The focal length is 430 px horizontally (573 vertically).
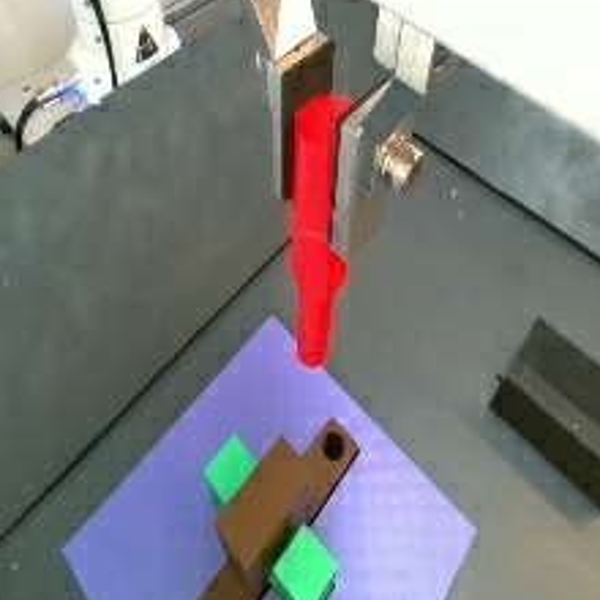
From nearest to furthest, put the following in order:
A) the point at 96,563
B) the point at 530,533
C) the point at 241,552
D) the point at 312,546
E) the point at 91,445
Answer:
1. the point at 241,552
2. the point at 312,546
3. the point at 96,563
4. the point at 530,533
5. the point at 91,445

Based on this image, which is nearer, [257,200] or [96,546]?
[96,546]

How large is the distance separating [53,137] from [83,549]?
0.276 m

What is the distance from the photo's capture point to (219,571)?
1.032ft

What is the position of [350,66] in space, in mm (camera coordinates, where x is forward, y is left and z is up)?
(593, -71, 246)

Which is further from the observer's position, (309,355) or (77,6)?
(77,6)

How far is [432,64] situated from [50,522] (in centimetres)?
43.7

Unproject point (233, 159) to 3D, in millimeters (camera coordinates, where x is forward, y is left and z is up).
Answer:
(499, 78, 124)

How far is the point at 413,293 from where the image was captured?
0.514 meters

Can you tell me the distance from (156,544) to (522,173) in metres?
0.548

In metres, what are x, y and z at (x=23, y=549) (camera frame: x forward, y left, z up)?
(0.379, 0.247, -0.167)

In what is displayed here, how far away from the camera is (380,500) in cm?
34.8

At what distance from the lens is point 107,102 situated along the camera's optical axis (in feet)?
1.386

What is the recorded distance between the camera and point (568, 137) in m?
0.539

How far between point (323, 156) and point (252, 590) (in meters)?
0.240

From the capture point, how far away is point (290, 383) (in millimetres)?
397

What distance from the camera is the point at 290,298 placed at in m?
0.509

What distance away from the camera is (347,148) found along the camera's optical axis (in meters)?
0.116

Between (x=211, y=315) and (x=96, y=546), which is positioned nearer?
(x=96, y=546)

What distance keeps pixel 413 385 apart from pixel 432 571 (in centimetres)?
15.9

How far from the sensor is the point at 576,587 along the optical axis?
1.206 feet

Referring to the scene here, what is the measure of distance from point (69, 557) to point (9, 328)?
0.535ft

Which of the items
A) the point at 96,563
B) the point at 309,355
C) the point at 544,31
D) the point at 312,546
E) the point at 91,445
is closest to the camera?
the point at 544,31
